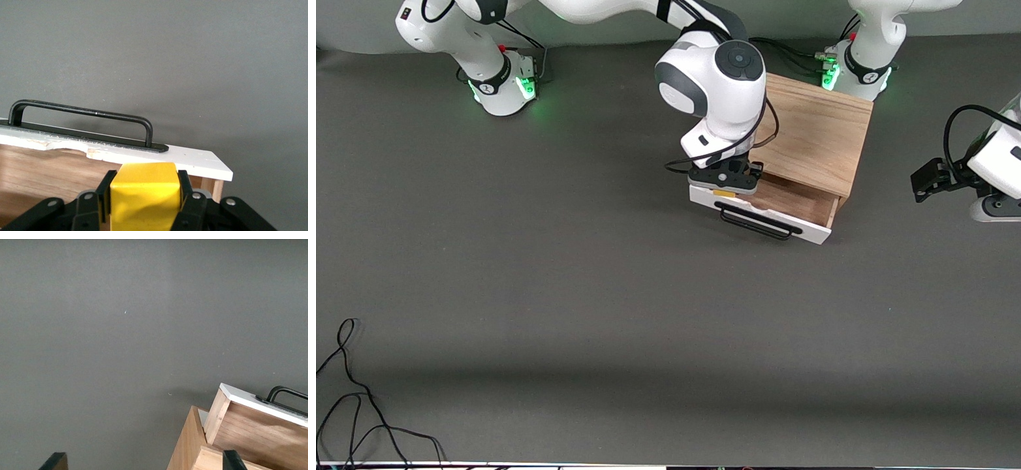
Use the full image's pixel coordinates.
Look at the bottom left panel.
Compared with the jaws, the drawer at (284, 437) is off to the right.
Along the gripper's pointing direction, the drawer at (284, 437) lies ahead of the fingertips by 30.4 centimeters.
